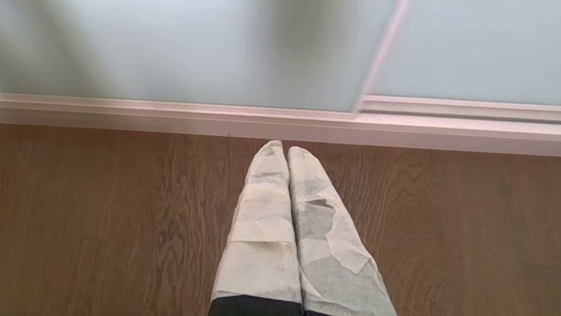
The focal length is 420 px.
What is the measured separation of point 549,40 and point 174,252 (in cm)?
65.5

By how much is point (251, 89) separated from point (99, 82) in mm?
265

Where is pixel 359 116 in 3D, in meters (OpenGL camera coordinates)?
(0.142, 0.074, -0.781)

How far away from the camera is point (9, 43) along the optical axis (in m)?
0.624

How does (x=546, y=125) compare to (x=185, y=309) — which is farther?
(x=546, y=125)

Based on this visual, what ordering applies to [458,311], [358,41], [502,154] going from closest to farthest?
[358,41], [458,311], [502,154]

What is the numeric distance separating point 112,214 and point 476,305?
0.673 metres

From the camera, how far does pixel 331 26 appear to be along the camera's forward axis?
595 millimetres

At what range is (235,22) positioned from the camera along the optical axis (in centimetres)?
58.7

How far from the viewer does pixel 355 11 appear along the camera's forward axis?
22.22 inches

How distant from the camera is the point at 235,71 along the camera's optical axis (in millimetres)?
678

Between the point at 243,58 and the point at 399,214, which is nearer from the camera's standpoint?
the point at 243,58

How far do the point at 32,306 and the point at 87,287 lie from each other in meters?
0.096

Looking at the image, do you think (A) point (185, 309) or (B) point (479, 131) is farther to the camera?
(B) point (479, 131)

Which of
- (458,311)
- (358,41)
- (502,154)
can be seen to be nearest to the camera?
(358,41)

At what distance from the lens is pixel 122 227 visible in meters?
0.734

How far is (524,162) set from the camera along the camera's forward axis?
0.873 m

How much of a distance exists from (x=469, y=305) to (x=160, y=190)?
0.593 m

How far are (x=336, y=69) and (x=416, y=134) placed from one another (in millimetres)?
244

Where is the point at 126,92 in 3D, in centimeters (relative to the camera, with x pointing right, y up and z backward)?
(-27.7, 11.8, -73.6)

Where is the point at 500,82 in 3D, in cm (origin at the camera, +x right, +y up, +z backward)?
(34.4, 11.7, -69.0)

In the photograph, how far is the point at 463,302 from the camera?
2.449ft

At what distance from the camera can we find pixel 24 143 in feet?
2.579
